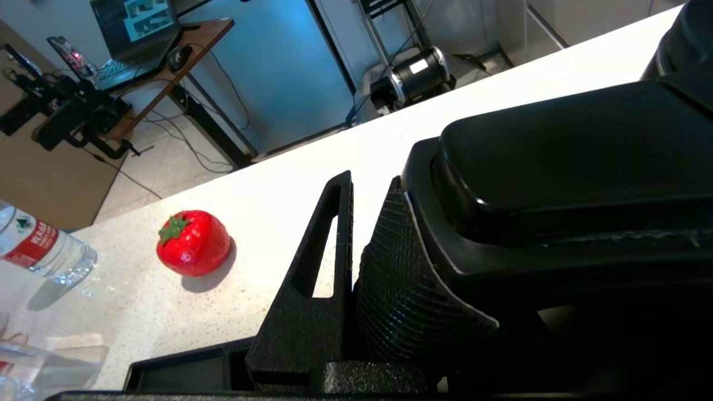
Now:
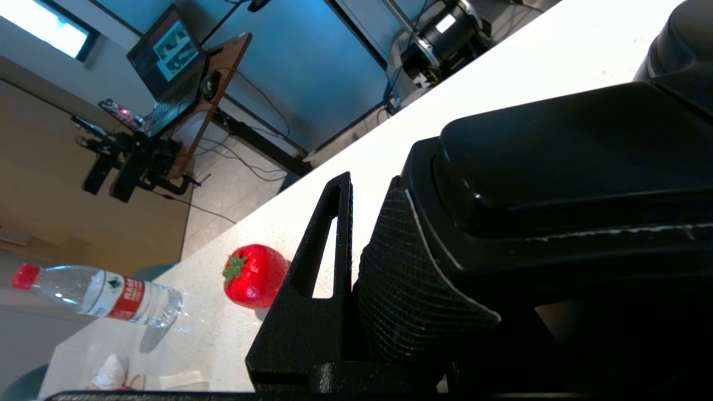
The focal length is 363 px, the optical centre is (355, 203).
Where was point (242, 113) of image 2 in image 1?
[201, 97]
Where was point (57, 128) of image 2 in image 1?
out of view
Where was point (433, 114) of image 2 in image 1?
[399, 130]
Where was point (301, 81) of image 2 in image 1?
[270, 83]
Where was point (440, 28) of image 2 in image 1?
[413, 68]
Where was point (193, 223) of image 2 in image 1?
[114, 198]
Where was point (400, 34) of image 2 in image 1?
[375, 66]
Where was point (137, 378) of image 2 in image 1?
[18, 336]
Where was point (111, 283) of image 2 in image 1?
[20, 222]
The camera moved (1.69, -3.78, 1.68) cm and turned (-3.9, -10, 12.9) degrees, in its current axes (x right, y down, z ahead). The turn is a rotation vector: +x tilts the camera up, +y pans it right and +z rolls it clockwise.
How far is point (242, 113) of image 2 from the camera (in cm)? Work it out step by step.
Same point in image 1: (201, 97)
Lens distortion: small
With the camera's turn undone = (201, 97) rotated by (3.9, 10, -12.9) degrees = (248, 106)
Disparity in y = 106 − 113 = -7 px, too small to triangulate
Depth by eye ≈ 173.4 cm
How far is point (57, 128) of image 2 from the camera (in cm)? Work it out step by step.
Same point in image 1: out of view, so can't triangulate
Depth by eye ≈ 217.7 cm
